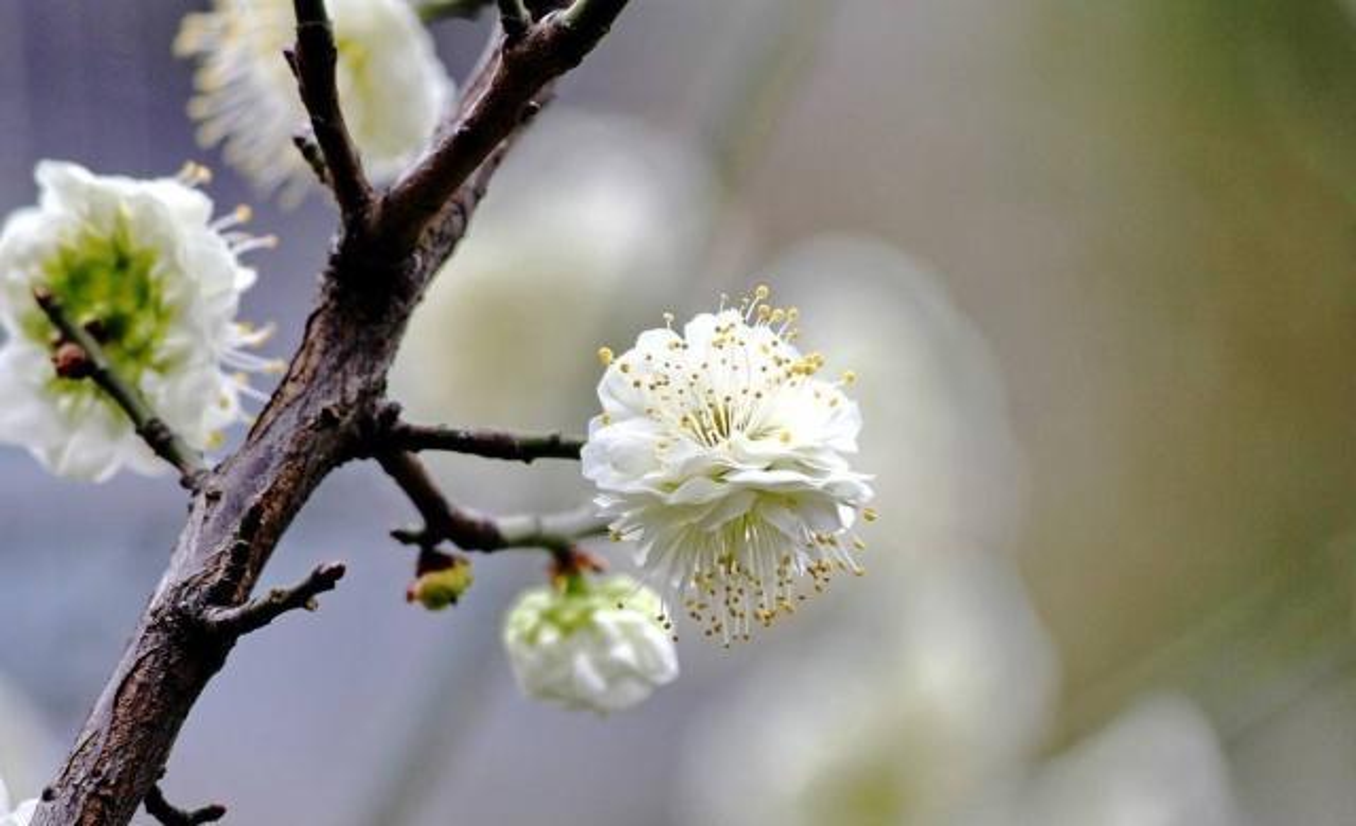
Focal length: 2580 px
<question>Please tell me how long the branch at (477,524) is. Give it in cm. Just the number.</question>
<answer>2.1</answer>
<question>Teleop here, how wide is the branch at (477,524) so I can set the jaws? Give it in cm. Just the number.</question>
<answer>0.3</answer>
<question>Is the width of the blooming flower at (727,464) above 5 centimeters?</question>
<answer>No</answer>
